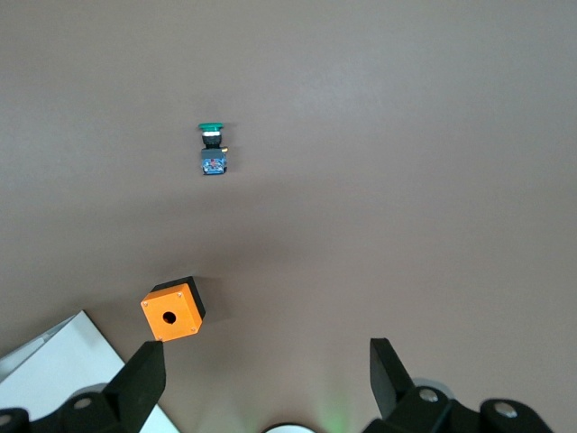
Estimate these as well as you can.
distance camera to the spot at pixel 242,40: 0.521 m
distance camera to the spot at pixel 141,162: 0.565 m
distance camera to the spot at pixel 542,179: 0.576 m
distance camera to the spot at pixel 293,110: 0.547 m
